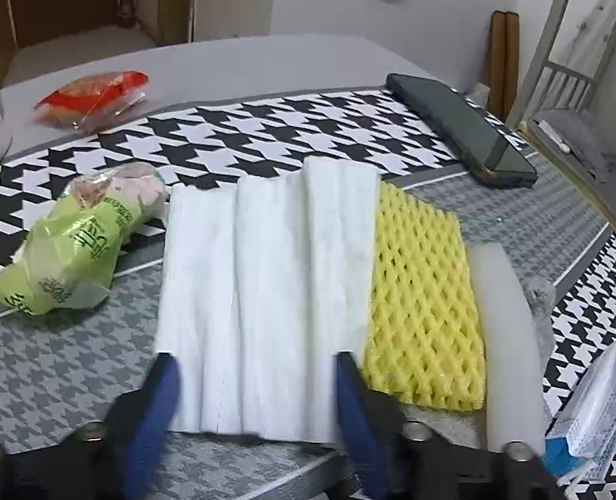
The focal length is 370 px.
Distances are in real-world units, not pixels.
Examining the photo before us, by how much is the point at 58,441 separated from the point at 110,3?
3801 millimetres

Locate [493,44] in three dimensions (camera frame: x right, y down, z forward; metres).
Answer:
(1.098, -1.158, 1.664)

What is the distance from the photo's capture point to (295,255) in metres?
0.140

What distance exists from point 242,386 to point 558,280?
0.209 metres

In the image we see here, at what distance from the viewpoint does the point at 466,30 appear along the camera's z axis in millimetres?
1550

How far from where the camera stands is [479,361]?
121 mm

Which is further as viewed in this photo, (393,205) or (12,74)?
(12,74)

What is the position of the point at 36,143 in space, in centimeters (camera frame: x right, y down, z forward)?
(-18.3, -7.7, 19.5)

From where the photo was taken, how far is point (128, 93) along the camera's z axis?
217mm

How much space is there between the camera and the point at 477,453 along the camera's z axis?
0.072 metres

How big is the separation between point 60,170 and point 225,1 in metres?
1.507

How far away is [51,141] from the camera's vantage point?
0.652ft

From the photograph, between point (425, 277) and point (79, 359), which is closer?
point (79, 359)

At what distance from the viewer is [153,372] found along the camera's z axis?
0.321ft

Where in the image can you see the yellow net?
(422,298)

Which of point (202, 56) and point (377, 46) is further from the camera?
point (377, 46)

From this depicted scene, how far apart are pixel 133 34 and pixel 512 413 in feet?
11.147

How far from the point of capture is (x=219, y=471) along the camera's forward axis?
0.102m

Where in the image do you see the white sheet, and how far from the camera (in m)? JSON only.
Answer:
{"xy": [268, 292], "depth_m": 0.131}
